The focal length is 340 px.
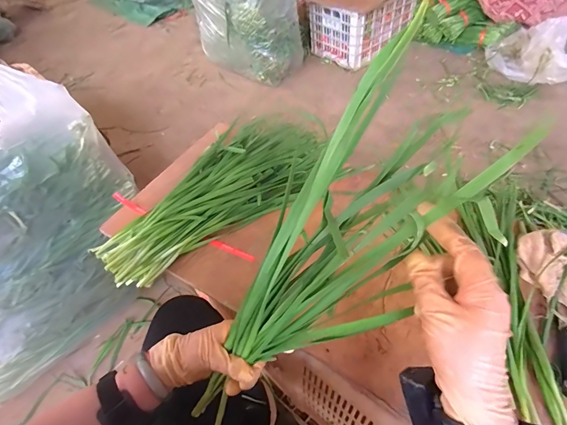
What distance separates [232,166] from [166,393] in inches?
17.03

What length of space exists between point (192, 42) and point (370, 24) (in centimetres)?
112.5

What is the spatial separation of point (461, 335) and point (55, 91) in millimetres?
934

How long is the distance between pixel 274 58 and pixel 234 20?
0.760ft

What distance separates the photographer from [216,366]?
1.285 ft

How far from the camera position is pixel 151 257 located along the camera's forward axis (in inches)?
23.39

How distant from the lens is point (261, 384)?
0.806 m

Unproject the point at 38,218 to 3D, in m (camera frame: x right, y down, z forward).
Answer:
(-0.531, 0.015, 0.761)

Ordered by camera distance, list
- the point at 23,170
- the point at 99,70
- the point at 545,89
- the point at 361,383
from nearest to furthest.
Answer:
the point at 361,383 < the point at 23,170 < the point at 545,89 < the point at 99,70

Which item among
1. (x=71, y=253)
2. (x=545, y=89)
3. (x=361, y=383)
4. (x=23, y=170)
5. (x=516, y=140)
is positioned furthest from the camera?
(x=545, y=89)

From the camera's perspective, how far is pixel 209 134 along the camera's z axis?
2.903 feet

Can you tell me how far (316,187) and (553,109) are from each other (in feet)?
5.434

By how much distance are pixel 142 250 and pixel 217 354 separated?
0.273 m

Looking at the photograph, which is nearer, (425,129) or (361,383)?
(361,383)

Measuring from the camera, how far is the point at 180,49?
213.6 cm

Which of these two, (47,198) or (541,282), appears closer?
(541,282)

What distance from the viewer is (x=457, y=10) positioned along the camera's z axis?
1835 mm

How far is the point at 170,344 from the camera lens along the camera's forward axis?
42.1 centimetres

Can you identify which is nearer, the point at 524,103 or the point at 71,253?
the point at 71,253

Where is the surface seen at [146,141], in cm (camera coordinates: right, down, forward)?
(-63.6, -32.8, 162.8)

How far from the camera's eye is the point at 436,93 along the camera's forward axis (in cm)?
160.0

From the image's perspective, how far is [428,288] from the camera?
0.268m

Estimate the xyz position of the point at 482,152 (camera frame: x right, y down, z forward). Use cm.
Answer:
(80.4, -23.8, 136.2)
